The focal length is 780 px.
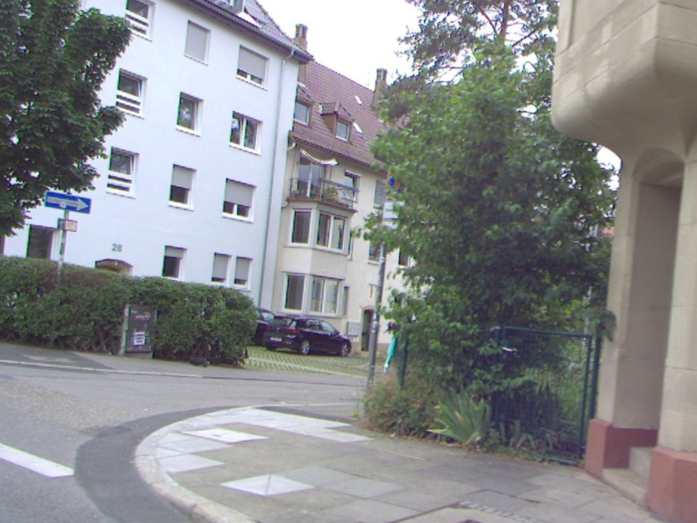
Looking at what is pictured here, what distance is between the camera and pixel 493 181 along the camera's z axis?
7.62 m

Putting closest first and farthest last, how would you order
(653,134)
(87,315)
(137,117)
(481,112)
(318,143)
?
(653,134), (481,112), (87,315), (137,117), (318,143)

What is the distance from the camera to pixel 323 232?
129 ft

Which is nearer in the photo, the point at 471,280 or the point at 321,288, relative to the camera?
the point at 471,280

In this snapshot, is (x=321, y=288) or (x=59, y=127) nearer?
(x=59, y=127)

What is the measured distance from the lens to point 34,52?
57.1 feet

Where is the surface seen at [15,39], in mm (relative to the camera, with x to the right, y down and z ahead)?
(-6185, -4056, 16792)

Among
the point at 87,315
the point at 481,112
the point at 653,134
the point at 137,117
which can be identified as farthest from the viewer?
the point at 137,117

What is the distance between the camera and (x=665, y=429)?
5638 mm

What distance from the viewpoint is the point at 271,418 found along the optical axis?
30.3 feet

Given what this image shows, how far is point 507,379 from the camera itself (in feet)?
25.3

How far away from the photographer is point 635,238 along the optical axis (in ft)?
22.0

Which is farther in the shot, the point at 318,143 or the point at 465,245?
the point at 318,143

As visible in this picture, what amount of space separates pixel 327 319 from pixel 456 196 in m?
30.4

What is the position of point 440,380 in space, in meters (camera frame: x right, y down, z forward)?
(1.01, 1.26, 8.49)

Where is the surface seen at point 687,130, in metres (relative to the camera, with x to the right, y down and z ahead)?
(2.61, -0.99, 5.70)

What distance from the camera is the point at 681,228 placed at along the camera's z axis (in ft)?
21.8

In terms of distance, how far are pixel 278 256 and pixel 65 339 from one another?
21.2 meters

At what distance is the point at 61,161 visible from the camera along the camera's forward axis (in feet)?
59.0

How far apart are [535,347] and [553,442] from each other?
42.0 inches

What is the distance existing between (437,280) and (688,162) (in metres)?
3.74

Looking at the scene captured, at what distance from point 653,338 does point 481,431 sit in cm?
201

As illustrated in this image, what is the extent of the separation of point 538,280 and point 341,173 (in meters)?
33.1
